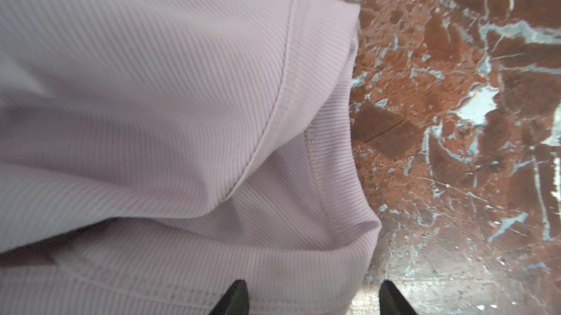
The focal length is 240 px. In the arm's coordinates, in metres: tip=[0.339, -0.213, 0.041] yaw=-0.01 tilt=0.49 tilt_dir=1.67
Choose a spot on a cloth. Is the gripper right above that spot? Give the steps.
Cloth: pixel (165, 69)
Where the gripper would land: (315, 291)
Error right in the picture ≈ -0.046 m
Error up in the picture ≈ 0.077 m
Picture right, in the arm's axes = (cos(yaw), sin(yaw)) = (cos(-0.01), sin(-0.01)) = (1.000, -0.010)
Picture up, in the arm's axes = (-sin(yaw), cos(yaw)) = (0.010, 1.000)
Move = error right × picture right + error up × picture up = -0.046 × (1.000, -0.010) + 0.077 × (0.010, 1.000) = (-0.045, 0.077) m
New position = tip + move = (0.339, -0.213) + (-0.045, 0.077) = (0.294, -0.136) m
Distance to move = √((-0.045)² + 0.077²) = 0.089 m
Lined up (within 0.02 m)? 0.089 ≥ 0.02, so no
